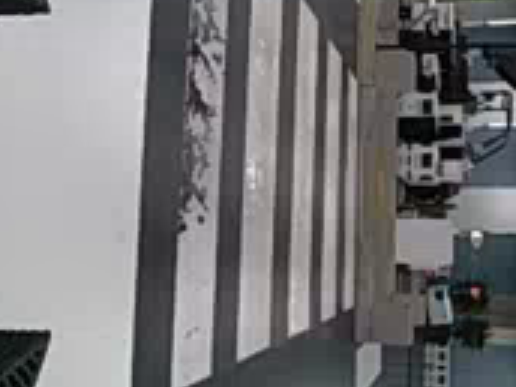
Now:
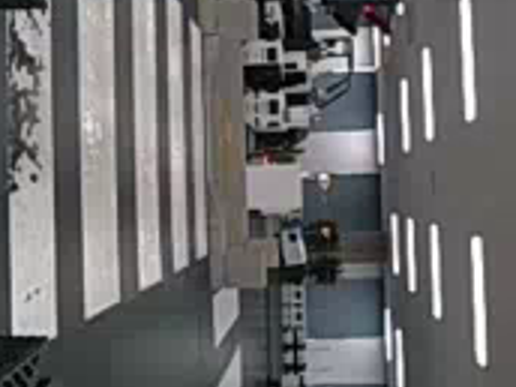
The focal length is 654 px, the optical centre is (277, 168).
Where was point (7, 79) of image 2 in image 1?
[183, 124]
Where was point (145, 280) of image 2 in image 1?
[294, 327]
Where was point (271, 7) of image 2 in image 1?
[428, 60]
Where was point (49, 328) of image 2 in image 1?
[204, 367]
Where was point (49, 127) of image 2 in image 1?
[217, 172]
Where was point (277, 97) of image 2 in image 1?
[430, 150]
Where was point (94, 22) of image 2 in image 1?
[262, 73]
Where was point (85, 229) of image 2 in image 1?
[242, 272]
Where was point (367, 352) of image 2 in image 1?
out of view
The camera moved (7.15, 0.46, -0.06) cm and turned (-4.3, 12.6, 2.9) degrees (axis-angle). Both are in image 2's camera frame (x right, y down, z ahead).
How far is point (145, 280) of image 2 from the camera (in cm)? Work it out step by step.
Match in image 1: (294, 327)
Lens distortion: small
With the camera's turn undone = (294, 327) rotated by (4.3, -12.6, -2.9) degrees = (156, 281)
Parallax in x = 156 − 145 = 11 px
Pixels from centre = 156 − 277 = -121 px
Depth = (focal length × move right − pixels from centre × move ahead) ÷ parallax = (654 × 7.15 − (-121) × (-0.06)) ÷ 11 = (4676.1 − 7.26) ÷ 11 = 4668.84 ÷ 11 = 424.4 cm
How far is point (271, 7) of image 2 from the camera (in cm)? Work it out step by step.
Match in image 1: (428, 60)
Lens distortion: small
With the camera's turn undone = (428, 60) rotated by (4.3, -12.6, -2.9) degrees = (276, 8)
Parallax in x = 276 − 271 = 5 px, too small to triangulate
Depth by eye ≈ 926.4 cm
